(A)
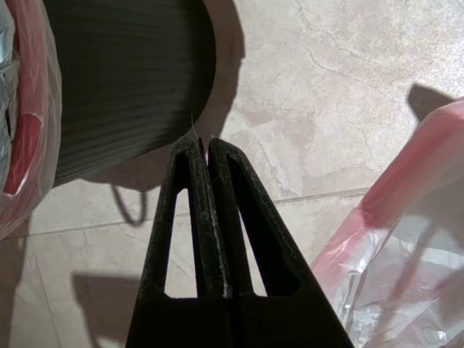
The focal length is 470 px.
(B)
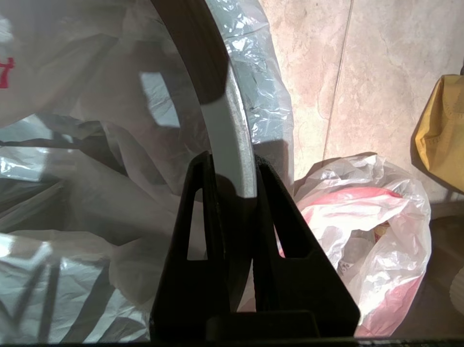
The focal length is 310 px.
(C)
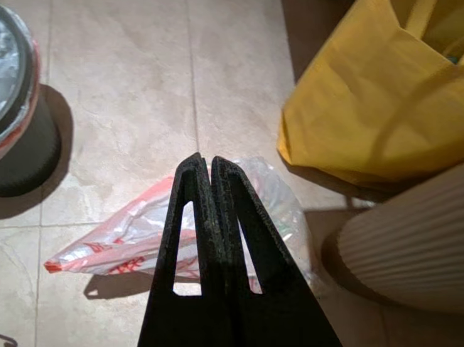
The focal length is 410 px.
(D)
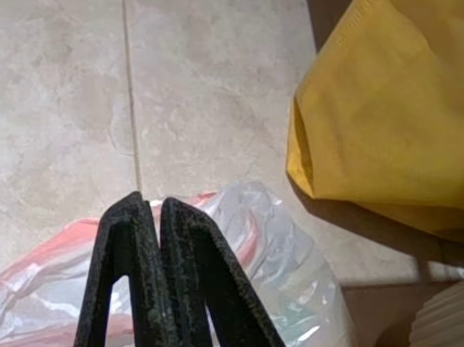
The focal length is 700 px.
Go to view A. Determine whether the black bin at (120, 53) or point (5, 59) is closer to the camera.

Point (5, 59) is nearer.

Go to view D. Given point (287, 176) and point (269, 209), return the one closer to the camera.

point (269, 209)

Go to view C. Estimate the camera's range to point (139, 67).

Estimated at 835 mm.

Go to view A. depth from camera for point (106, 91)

The camera is 326 mm from point (106, 91).

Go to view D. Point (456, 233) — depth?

Roughly 733 mm.

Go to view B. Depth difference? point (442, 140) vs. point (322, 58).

by 68 mm

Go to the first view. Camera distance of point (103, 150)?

Looks like 361 mm.

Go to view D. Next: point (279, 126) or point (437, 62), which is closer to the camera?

Looks like point (437, 62).

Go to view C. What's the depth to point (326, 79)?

Its depth is about 642 mm.

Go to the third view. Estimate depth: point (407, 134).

Its depth is about 586 mm.

